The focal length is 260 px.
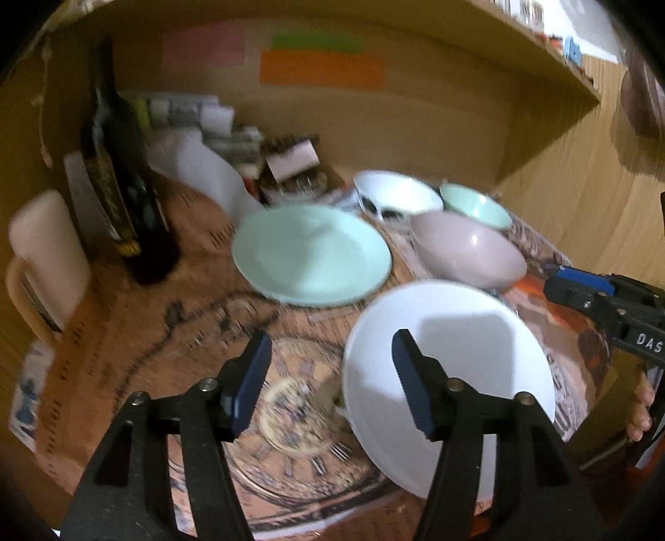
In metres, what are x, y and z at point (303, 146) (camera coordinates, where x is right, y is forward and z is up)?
(-0.042, 0.340, 0.175)

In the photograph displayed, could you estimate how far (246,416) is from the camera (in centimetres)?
7.1

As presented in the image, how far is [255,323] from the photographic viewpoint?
21.8 cm

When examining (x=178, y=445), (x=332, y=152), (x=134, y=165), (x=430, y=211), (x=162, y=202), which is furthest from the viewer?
(x=332, y=152)

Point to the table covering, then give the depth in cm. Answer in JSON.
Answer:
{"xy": [125, 333], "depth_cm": 18.9}

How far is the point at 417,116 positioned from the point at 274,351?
0.440 m

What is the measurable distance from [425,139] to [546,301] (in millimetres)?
351

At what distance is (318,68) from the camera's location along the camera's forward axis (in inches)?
12.39

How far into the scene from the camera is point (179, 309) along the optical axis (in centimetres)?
21.7

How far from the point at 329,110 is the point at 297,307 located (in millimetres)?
325

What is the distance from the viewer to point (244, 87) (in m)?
0.314

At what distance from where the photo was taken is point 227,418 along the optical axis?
0.062m

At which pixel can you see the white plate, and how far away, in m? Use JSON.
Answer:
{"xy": [457, 333], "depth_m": 0.209}

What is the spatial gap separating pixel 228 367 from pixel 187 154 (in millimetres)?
267

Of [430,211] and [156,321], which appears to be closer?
[156,321]

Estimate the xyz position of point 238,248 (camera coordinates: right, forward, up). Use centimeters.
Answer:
(-10.5, 27.2, 2.1)

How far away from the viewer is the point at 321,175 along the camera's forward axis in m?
0.386

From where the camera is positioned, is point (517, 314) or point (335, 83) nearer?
point (517, 314)

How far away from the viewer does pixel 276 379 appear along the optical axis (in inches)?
6.97
